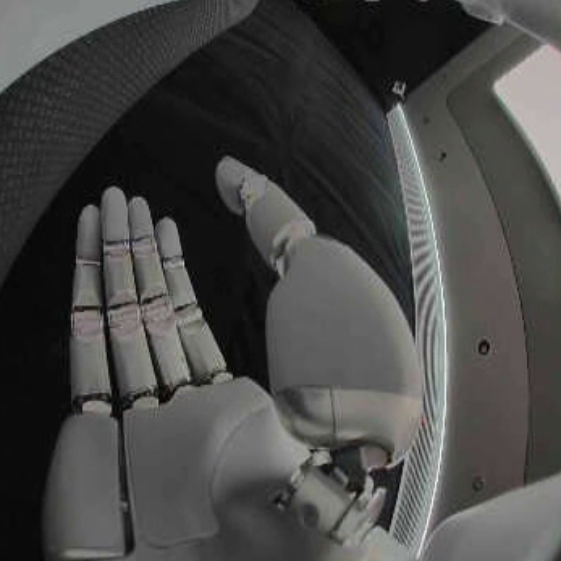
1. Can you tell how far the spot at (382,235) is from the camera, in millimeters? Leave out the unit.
1403
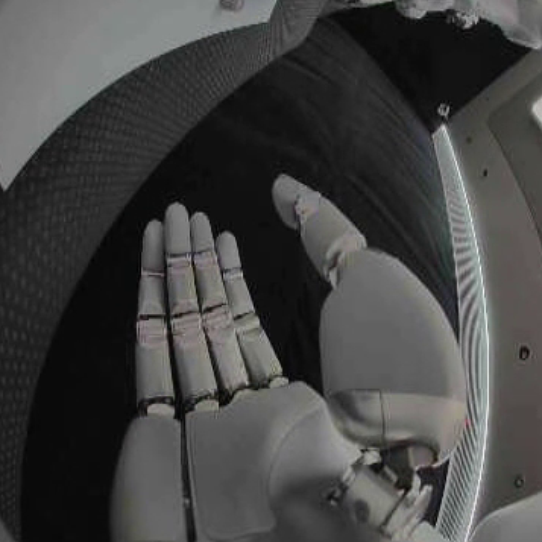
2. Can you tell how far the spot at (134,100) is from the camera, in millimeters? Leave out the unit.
127
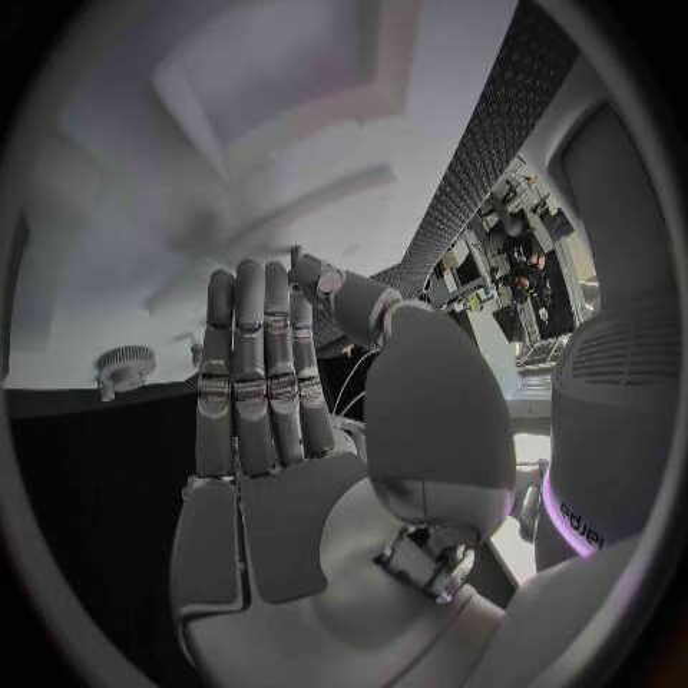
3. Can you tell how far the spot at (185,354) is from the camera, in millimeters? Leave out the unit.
186
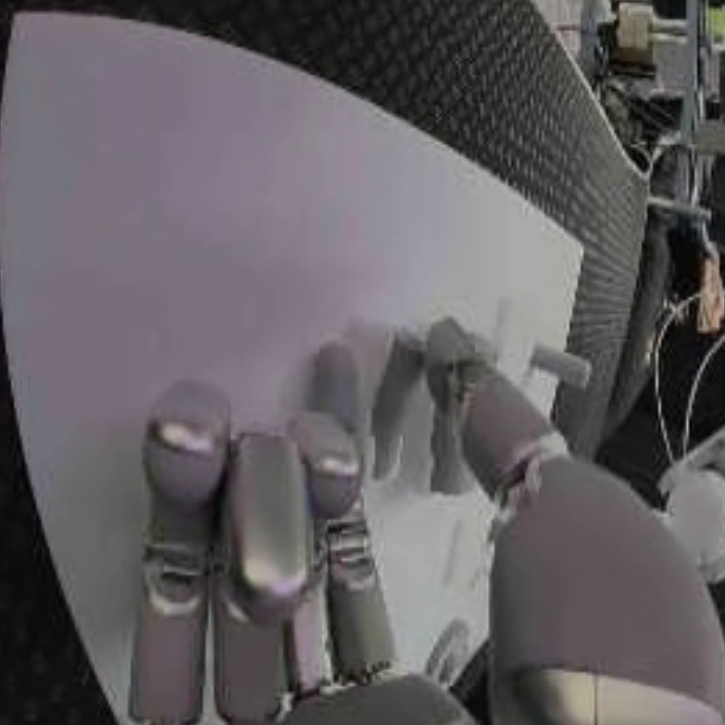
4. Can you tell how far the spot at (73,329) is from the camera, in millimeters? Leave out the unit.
82
